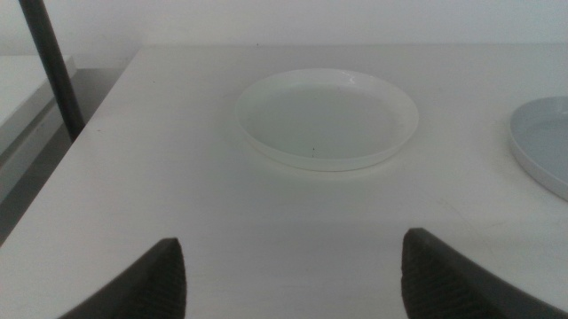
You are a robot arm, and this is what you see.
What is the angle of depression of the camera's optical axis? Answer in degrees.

36°

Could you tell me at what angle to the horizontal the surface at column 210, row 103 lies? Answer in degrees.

0°

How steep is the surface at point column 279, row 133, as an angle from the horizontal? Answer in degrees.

1°

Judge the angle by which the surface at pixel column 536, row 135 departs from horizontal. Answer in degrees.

4°

